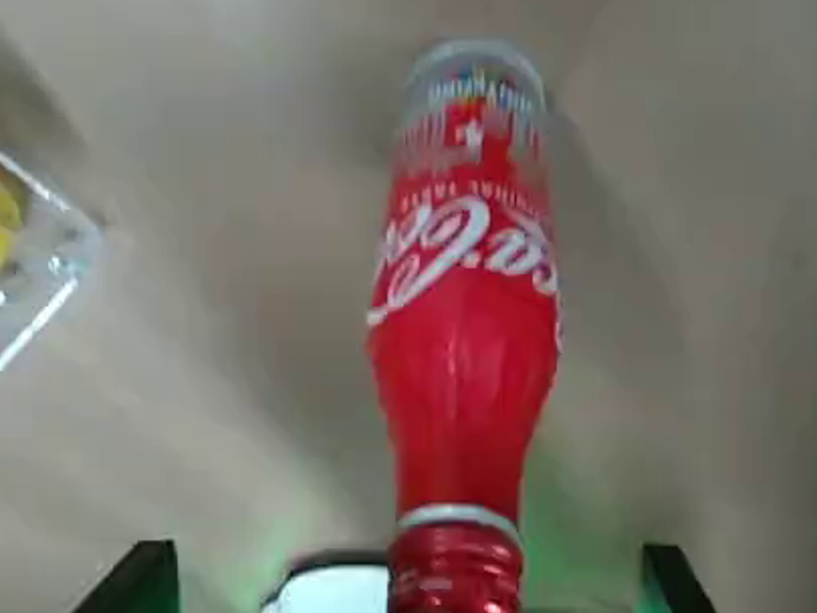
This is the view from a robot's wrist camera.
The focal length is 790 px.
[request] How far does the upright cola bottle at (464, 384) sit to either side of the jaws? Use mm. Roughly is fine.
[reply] 10 mm right.
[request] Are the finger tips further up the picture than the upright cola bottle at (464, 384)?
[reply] No.
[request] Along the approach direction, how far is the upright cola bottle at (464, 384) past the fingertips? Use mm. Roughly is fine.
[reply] 29 mm.
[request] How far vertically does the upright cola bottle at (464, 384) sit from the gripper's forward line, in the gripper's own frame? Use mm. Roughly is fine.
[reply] 28 mm up.
